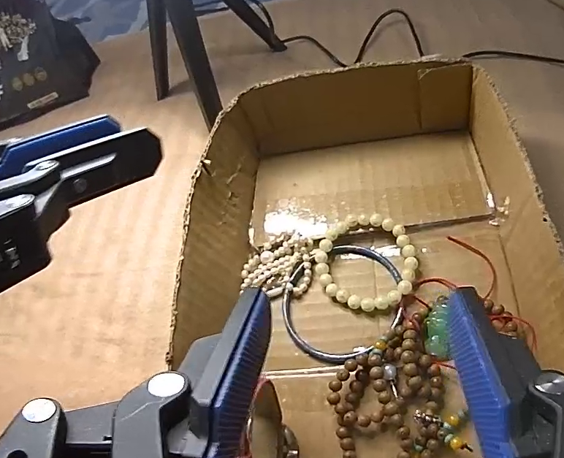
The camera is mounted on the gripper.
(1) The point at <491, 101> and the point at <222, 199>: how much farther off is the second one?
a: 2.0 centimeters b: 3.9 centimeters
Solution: b: 3.9 centimeters
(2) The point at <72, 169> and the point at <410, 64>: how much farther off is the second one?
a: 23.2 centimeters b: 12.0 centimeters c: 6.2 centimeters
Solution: b: 12.0 centimeters
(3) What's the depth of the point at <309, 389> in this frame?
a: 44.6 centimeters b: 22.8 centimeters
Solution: b: 22.8 centimeters
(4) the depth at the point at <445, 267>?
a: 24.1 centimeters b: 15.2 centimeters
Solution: a: 24.1 centimeters
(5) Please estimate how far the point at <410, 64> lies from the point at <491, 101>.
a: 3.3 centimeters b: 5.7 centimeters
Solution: b: 5.7 centimeters
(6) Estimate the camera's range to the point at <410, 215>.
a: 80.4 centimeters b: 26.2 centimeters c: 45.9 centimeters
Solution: b: 26.2 centimeters
